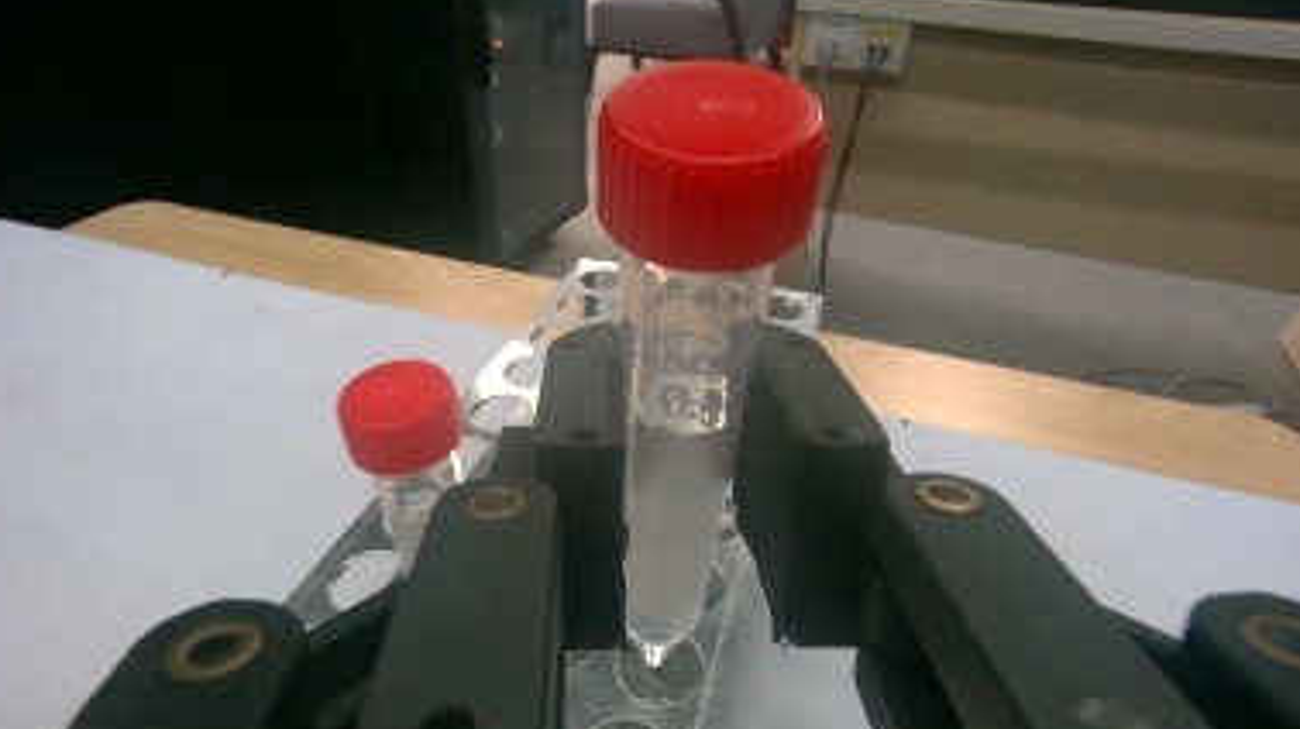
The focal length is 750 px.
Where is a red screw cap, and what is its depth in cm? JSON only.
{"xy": [713, 128], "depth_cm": 5.8}
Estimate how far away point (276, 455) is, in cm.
32.2
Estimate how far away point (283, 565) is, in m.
0.27
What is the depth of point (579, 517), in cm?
7.4
